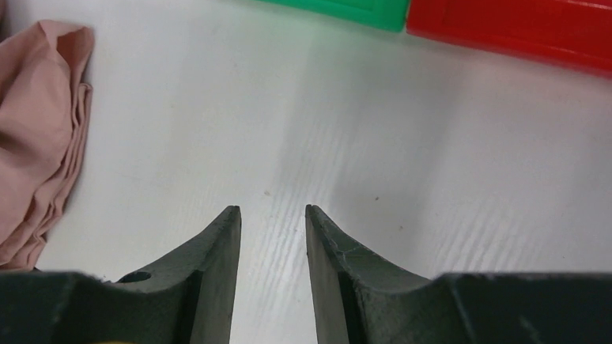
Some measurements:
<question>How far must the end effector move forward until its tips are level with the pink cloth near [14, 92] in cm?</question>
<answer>17.3</answer>
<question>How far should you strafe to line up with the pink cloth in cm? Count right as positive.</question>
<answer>-23.9</answer>
